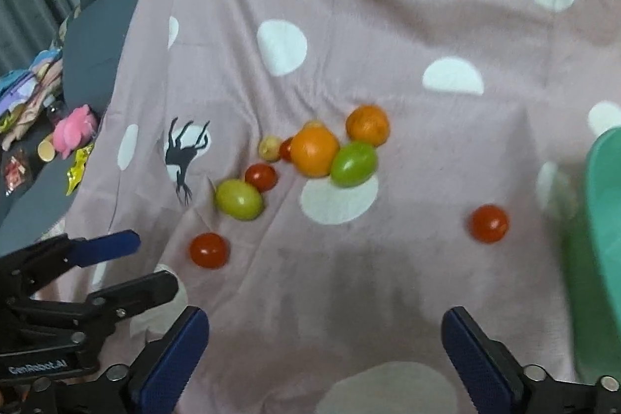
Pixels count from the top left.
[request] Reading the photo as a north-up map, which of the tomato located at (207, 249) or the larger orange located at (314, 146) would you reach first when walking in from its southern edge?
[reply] The tomato
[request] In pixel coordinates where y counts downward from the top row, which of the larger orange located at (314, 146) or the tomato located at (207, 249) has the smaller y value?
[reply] The larger orange
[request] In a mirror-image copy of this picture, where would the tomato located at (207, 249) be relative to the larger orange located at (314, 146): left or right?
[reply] Right
